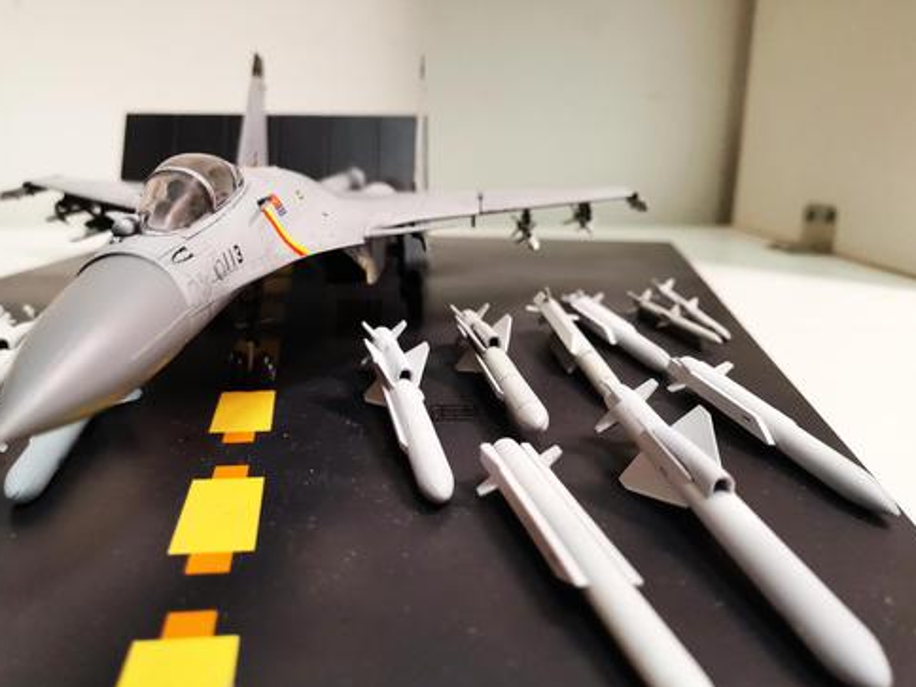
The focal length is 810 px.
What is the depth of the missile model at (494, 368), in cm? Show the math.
Edge pixels: (484, 303), (534, 433)
Physical span ≈ 3.4 cm
Span in pixels = √((534 - 484)² + (433 - 303)²) = 139 px
Distance = focal length · physical span / span in pixels = 810 · 3.4 / 139 = 19.8 cm
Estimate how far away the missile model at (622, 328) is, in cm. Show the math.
Edge pixels: (567, 293), (666, 373)
Physical span ≈ 3.6 cm
Span in pixels = √((666 - 567)² + (373 - 293)²) = 127 px
Distance = focal length · physical span / span in pixels = 810 · 3.6 / 127 = 23.0 cm
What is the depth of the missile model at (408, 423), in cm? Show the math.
Edge pixels: (401, 321), (436, 504)
Physical span ≈ 3.9 cm
Span in pixels = √((436 - 401)² + (504 - 321)²) = 186 px
Distance = focal length · physical span / span in pixels = 810 · 3.9 / 186 = 17.0 cm
